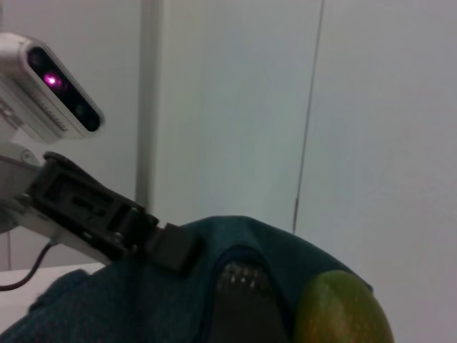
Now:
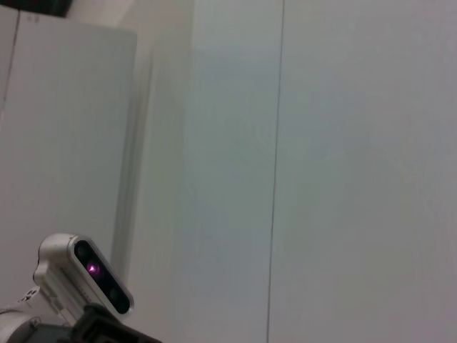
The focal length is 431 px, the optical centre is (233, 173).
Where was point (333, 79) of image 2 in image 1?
out of view
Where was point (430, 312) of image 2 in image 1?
out of view
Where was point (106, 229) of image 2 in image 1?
[127, 41]
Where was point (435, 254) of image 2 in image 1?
out of view
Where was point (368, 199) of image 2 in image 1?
out of view
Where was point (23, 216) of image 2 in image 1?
[34, 25]
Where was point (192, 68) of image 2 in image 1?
out of view
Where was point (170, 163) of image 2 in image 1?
out of view
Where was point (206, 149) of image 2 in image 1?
out of view
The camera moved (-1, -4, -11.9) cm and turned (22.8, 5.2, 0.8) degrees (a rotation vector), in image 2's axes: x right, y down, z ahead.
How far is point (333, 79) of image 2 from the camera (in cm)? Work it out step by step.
Same point in image 1: out of view, so can't triangulate
Depth: about 51.6 cm
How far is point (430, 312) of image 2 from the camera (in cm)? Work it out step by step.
Same point in image 1: out of view, so can't triangulate
Depth: about 38.6 cm
